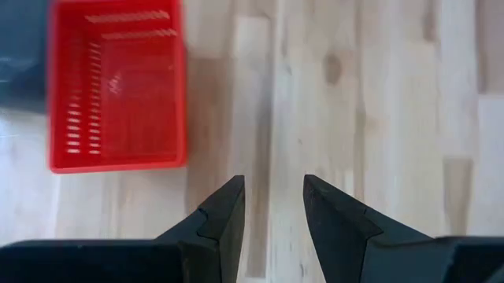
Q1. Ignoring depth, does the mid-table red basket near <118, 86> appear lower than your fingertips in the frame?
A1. No.

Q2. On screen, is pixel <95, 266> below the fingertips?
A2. Yes.

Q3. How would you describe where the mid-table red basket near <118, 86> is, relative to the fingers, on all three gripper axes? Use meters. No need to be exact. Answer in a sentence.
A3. My fingers reach the mid-table red basket near <118, 86> once I move 0.16 m to the left, 0.02 m up and 0.18 m forward.

